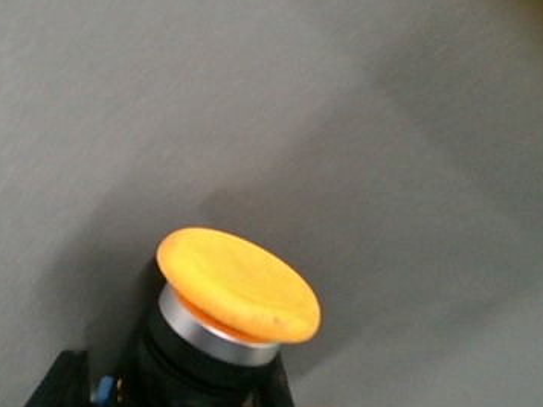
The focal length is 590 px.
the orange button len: 39 mm
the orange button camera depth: 127 mm
